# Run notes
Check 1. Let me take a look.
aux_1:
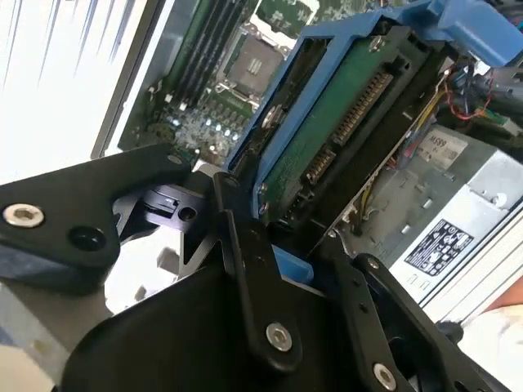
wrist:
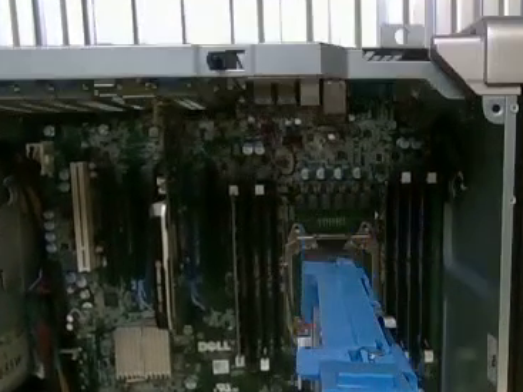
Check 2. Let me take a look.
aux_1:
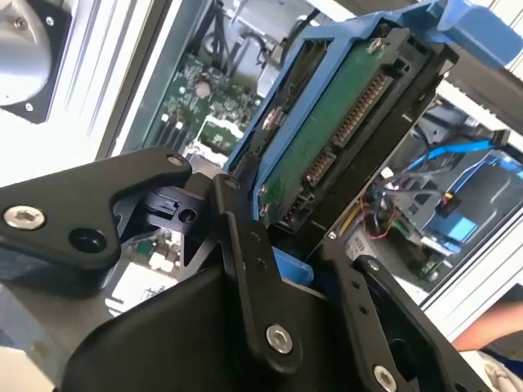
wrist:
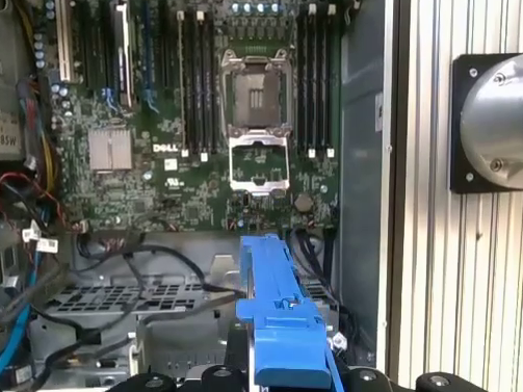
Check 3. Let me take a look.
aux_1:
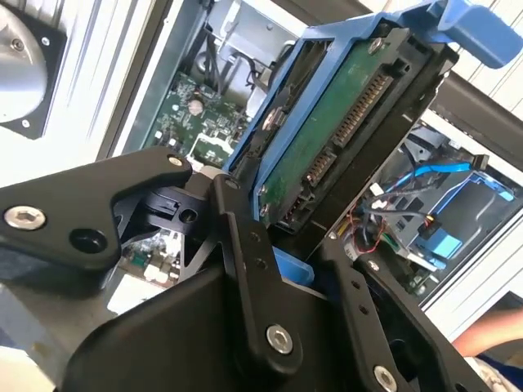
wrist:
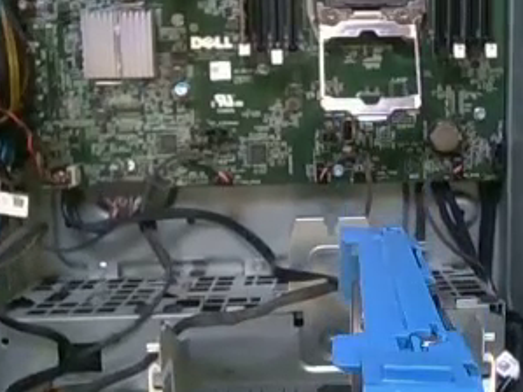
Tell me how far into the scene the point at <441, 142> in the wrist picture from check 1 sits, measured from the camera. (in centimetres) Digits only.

44.3

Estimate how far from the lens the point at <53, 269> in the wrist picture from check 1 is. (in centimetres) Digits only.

46.1

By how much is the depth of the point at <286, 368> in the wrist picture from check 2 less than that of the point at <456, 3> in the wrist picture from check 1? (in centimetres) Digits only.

36.3

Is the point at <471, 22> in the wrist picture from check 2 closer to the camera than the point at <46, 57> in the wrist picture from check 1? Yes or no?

no

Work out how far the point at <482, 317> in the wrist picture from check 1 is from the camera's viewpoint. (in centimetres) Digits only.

37.1

